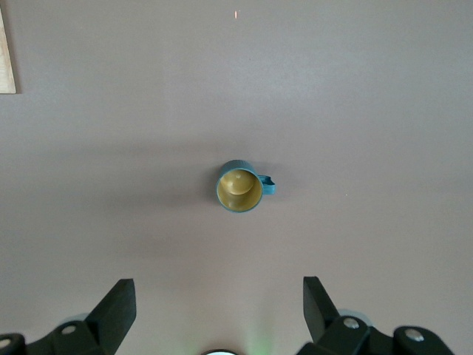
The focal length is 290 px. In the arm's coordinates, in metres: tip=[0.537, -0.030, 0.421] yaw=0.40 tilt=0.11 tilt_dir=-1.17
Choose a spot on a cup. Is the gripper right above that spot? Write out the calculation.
Cup: pixel (240, 188)
Where the gripper would land: (230, 161)
Offset right in the image ~ 0.019 m
Offset up in the image ~ -0.055 m
Image right, in the arm's axes = (cos(yaw), sin(yaw)) = (cos(0.40), sin(0.40)) = (0.921, 0.389)
Image up, in the arm's axes = (-sin(yaw), cos(yaw)) = (-0.389, 0.921)
Move = offset right * image right + offset up * image up = 0.019 * (0.921, 0.389) + (-0.055) * (-0.389, 0.921) = (0.039, -0.043) m
New position = tip + move = (0.537, -0.030) + (0.039, -0.043) = (0.576, -0.073) m
Distance to move = sqrt(0.039**2 + (-0.043)**2) = 0.058 m
Lined up (within 0.02 m)? 0.058 >= 0.02, so no
